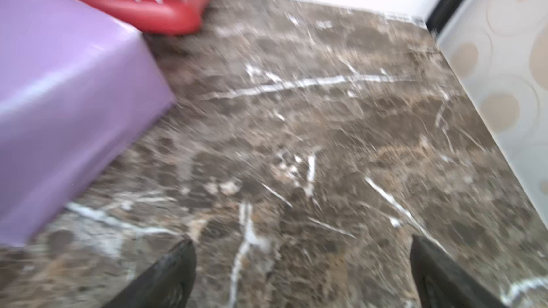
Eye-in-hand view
How far ahead of your fingertips is the purple box at <80, 91>, counting only the way the gripper faces? Report lengths in m. Round it.
0.07 m
Compute the x-y correction (end-effector frame, no approach) needed to point the gripper at the purple box at <80, 91>. Report lengths in m. Round it.
left: 0.14 m, then up: 0.04 m
